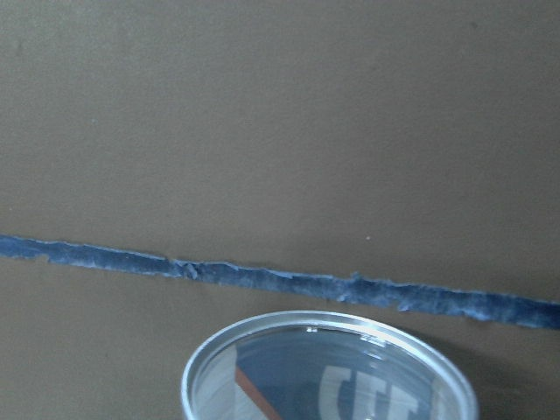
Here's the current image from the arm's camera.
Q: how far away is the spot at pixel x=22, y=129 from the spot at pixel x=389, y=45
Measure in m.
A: 0.139m
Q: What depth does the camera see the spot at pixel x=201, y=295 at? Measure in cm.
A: 15.5cm
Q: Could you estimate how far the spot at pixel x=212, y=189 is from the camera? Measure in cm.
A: 14.6cm
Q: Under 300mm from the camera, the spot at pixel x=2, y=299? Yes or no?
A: yes
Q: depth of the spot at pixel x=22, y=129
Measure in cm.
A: 15.8cm
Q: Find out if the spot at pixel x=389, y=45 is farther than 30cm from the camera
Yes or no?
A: no
